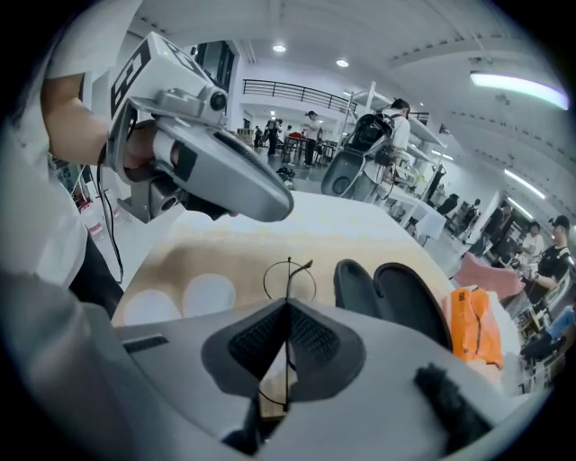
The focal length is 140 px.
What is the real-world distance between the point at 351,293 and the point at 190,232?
26.5 cm

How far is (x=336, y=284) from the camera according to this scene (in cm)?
14.0

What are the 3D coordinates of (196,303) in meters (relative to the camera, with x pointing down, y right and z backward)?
(0.082, -0.106, -0.124)

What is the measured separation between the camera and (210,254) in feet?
0.598

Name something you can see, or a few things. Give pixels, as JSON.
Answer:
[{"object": "glasses", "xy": [290, 282]}]

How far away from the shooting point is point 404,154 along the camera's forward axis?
1824 mm

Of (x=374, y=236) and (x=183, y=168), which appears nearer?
(x=183, y=168)

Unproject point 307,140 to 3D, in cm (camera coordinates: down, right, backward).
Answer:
(-255.6, 48.0, -339.6)

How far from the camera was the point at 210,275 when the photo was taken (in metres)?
0.154

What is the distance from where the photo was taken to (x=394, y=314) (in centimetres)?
13.0

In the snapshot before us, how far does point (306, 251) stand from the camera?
22.1 centimetres

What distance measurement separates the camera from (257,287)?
6.20 inches

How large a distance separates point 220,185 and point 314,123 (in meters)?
4.429

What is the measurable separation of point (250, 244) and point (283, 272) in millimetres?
72

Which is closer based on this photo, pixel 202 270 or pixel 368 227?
pixel 202 270

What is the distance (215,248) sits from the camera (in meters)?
0.193

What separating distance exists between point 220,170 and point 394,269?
0.238 m

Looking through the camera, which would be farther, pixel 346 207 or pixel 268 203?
pixel 346 207
